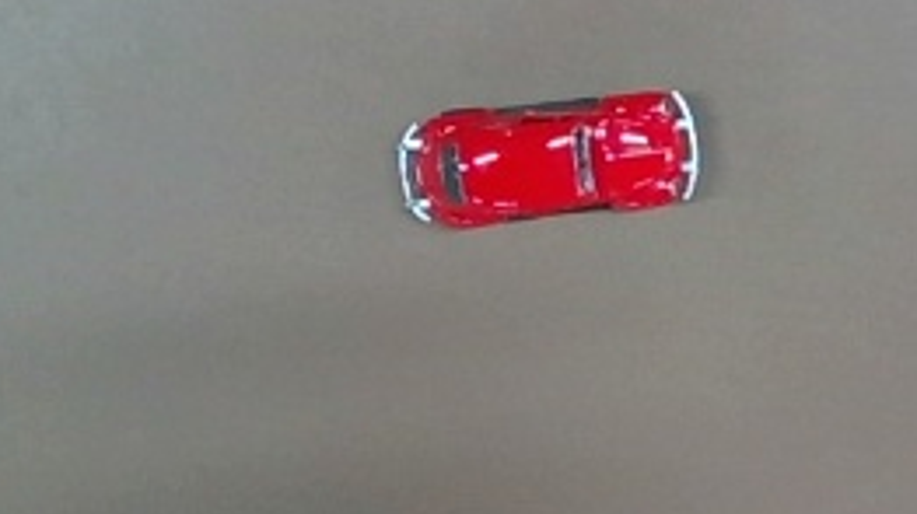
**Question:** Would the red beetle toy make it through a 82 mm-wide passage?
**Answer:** yes

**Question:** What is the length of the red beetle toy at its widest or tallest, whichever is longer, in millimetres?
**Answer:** 120

